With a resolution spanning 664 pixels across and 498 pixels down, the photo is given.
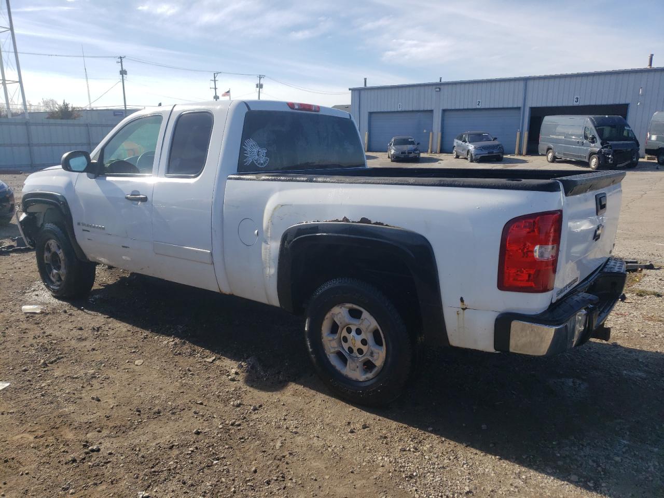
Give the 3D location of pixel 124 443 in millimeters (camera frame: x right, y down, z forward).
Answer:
(-1239, 1165, 3121)

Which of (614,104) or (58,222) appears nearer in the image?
(58,222)

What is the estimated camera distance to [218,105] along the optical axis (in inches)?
170

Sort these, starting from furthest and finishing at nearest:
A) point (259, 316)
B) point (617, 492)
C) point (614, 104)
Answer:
point (614, 104) > point (259, 316) > point (617, 492)

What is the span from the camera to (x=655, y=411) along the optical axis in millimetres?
3459

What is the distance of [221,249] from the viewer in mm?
4055

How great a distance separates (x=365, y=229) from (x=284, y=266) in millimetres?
749

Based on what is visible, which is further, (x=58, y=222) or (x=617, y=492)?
(x=58, y=222)

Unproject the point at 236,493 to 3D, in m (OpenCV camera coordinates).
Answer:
(-0.49, 1.26, 2.68)

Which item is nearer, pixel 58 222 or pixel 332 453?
pixel 332 453

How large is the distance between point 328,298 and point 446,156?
31178 mm

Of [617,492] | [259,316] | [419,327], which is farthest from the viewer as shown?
[259,316]

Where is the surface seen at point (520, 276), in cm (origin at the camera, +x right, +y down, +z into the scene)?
(99, 14, 275)

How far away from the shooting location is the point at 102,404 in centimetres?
358

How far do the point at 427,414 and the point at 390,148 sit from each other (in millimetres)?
27299

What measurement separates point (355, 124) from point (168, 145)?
1865 millimetres

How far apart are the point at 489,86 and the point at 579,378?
108 ft

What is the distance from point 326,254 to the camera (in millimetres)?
3633

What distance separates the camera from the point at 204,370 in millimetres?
4113

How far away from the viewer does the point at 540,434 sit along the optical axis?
10.5 ft

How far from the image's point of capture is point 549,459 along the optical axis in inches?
116

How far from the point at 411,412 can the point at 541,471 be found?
90 cm

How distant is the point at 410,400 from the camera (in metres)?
3.64
